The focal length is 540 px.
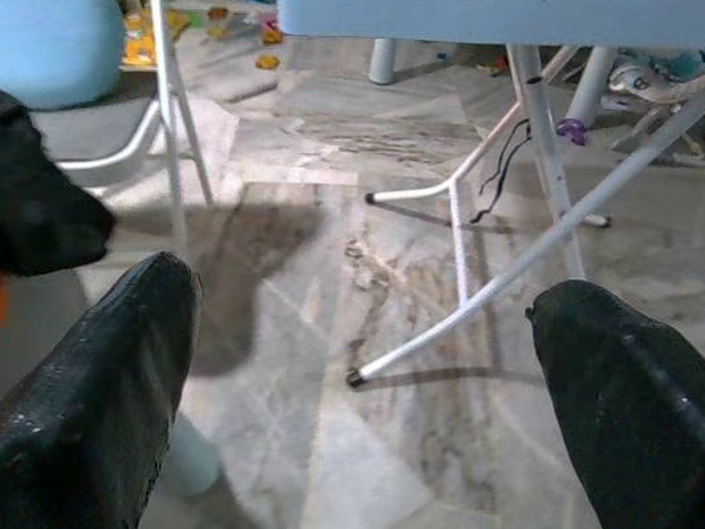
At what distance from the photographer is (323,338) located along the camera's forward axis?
1097 mm

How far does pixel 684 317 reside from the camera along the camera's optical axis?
1161mm

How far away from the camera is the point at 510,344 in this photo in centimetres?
110.2

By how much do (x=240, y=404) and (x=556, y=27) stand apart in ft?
2.606

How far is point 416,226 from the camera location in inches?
53.05

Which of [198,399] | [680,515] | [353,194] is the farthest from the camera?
[353,194]

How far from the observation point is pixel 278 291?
1.181 metres

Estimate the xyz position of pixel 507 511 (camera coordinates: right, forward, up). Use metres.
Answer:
(0.248, 0.867, -0.396)

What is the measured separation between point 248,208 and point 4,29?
0.641 m

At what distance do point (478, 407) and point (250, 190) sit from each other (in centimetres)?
80.3

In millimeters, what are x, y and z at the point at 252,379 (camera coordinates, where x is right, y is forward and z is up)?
(-192, 1021, -221)

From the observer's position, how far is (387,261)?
1258mm

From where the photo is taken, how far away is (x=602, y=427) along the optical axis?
81mm

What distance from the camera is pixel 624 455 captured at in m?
0.076

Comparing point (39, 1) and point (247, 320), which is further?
point (247, 320)

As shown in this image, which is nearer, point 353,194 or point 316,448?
point 316,448

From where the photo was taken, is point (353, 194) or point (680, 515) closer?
point (680, 515)

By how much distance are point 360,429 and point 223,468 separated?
9.63 inches

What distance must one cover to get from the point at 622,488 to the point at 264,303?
1107 mm

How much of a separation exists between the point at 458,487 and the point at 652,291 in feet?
2.131

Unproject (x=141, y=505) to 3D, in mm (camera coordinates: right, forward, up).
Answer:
(-30, 74, -34)

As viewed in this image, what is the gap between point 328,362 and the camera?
1.055m

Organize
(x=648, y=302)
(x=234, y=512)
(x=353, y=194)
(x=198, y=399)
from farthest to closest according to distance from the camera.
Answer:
(x=353, y=194)
(x=648, y=302)
(x=198, y=399)
(x=234, y=512)
